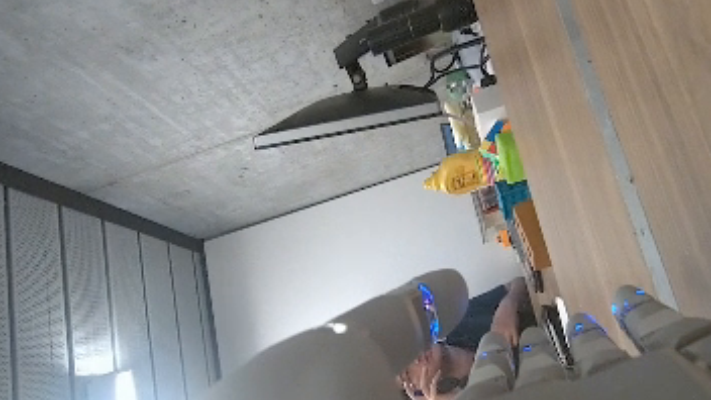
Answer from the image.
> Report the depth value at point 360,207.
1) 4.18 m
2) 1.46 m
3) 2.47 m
3
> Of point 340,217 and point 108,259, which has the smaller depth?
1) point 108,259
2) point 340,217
1
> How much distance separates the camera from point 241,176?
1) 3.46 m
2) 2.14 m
2
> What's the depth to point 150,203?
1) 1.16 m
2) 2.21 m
2
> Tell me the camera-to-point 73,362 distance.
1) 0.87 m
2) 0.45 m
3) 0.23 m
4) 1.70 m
4
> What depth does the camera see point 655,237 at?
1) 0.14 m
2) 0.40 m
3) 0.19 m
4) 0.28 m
3
